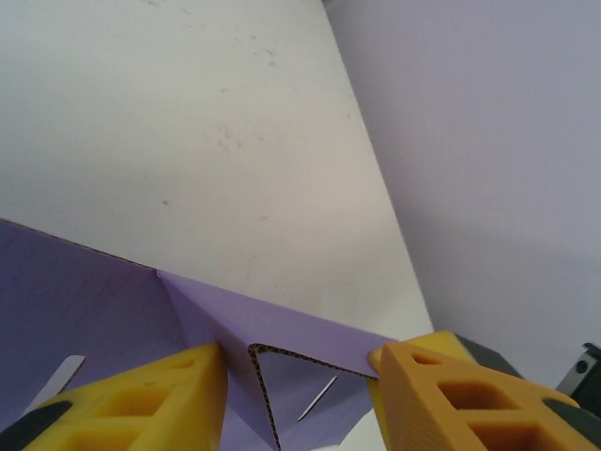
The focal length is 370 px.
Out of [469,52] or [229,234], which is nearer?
[229,234]

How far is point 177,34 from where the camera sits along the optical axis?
0.990 ft

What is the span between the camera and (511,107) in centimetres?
56.9

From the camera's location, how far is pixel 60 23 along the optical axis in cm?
22.0

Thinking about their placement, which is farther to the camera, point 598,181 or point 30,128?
point 598,181

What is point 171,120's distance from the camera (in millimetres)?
271

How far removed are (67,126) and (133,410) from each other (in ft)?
0.624

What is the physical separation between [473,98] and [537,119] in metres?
0.099

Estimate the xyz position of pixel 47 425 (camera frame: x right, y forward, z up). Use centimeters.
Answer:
(-4.0, 5.8, -3.2)

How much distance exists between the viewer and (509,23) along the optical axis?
55.2 cm

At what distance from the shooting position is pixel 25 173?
183 millimetres

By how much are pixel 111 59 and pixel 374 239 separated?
0.381 m

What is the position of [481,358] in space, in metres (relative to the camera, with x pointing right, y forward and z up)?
(0.069, 0.138, -0.050)

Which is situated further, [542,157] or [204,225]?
[542,157]

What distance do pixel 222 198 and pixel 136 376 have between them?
0.227 metres

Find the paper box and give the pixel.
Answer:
[310,334]

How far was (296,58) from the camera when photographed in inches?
18.54

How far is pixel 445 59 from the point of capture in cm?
60.4
